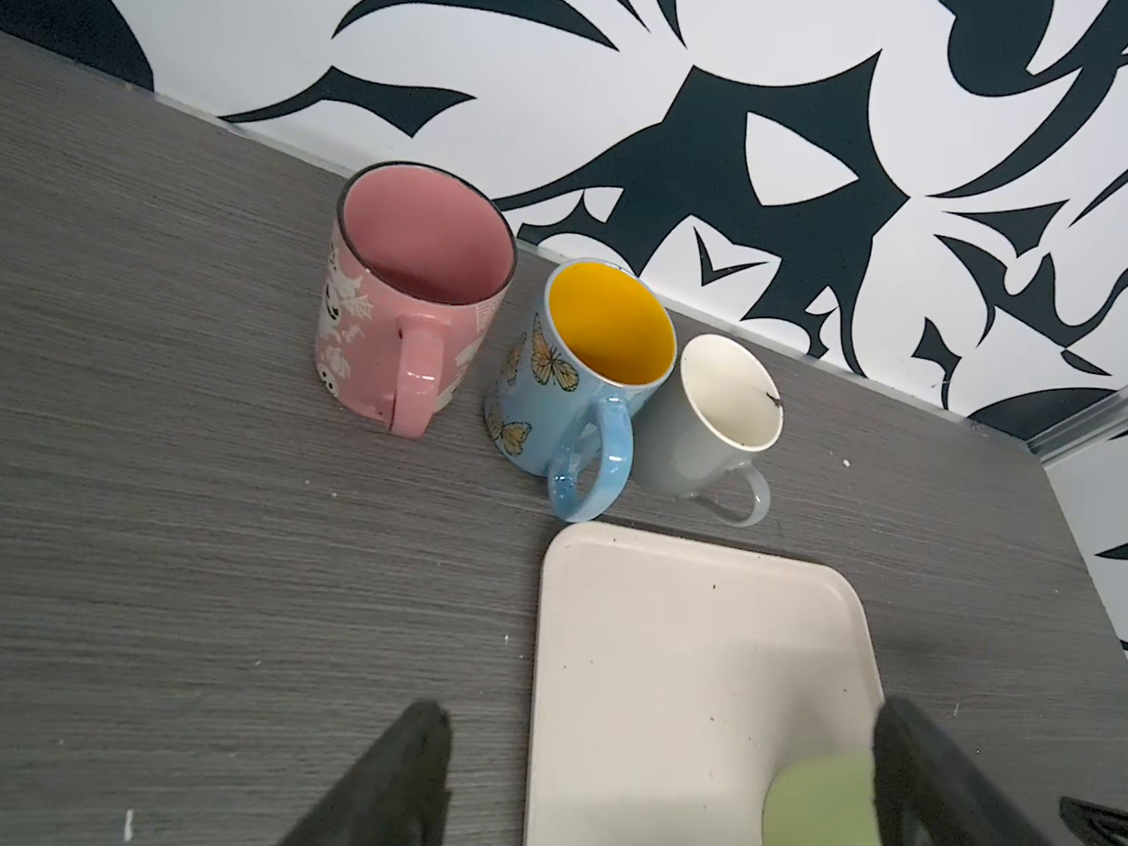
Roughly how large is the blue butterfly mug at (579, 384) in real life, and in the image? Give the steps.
Physical size ~ 12.9 cm
Endpoints: (541, 475), (626, 272)
Size in pixels = sqrt((626 - 541)**2 + (475 - 272)**2) = 220 px
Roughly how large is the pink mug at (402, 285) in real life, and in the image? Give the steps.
Physical size ~ 13.6 cm
Endpoints: (344, 405), (455, 177)
Size in pixels = sqrt((455 - 344)**2 + (405 - 177)**2) = 254 px
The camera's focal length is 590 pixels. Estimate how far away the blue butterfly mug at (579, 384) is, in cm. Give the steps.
Distance from the camera = focal length * physical size / size in pixels = 590 * 12.9 / 220 = 34.6 cm
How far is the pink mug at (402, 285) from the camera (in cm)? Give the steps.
Distance from the camera = focal length * physical size / size in pixels = 590 * 13.6 / 254 = 31.6 cm
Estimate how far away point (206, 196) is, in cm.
37.1
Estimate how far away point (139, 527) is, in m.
0.273
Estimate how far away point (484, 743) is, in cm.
30.2
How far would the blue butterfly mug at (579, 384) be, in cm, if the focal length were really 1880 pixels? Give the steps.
Distance from the camera = focal length * physical size / size in pixels = 1880 * 12.9 / 220 = 110.2 cm
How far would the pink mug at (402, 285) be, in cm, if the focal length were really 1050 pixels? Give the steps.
Distance from the camera = focal length * physical size / size in pixels = 1050 * 13.6 / 254 = 56.2 cm
